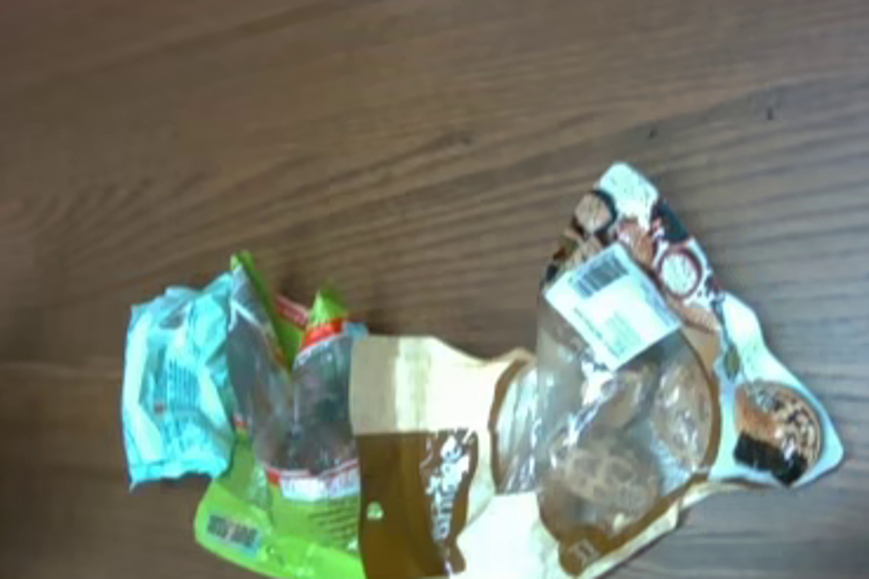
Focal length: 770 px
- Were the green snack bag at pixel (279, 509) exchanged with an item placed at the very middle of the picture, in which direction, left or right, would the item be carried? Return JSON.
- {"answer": "left"}
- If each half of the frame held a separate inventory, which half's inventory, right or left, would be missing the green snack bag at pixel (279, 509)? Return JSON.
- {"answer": "right"}
